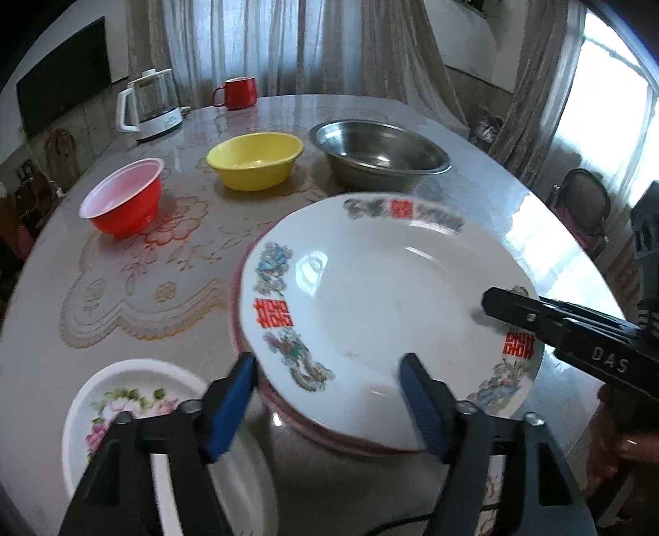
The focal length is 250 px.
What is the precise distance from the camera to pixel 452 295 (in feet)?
0.575

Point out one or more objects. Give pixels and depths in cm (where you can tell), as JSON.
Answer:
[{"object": "large white plate", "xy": [370, 297], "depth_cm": 17.6}, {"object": "glass kettle", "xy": [150, 105]}, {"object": "steel bowl", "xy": [379, 152], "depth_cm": 31.8}, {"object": "red mug", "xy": [239, 93], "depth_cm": 47.2}, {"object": "yellow bowl", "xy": [255, 161]}, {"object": "red bowl", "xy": [123, 202], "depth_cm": 17.1}]

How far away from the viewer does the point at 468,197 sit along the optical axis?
0.309 meters

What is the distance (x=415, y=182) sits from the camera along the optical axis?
0.254m

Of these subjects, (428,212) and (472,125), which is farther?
(472,125)

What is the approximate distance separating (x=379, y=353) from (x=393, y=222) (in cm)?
11.1

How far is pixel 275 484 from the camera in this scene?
0.110 metres

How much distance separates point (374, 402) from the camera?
0.388 ft

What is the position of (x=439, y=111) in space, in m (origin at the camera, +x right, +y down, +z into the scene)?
(0.845, -1.324, 1.436)

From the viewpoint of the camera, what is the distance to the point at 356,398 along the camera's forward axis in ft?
0.388

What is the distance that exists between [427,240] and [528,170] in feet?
7.895

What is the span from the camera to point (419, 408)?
0.272 ft

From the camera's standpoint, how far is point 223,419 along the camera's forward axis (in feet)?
0.224

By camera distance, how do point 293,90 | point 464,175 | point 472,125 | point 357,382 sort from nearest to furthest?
point 357,382 → point 464,175 → point 293,90 → point 472,125

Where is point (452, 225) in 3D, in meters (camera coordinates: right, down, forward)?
(0.105, -0.052, 0.192)

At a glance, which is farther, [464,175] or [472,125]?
[472,125]

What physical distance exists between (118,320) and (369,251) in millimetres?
221

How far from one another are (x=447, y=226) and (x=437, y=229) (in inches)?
0.40
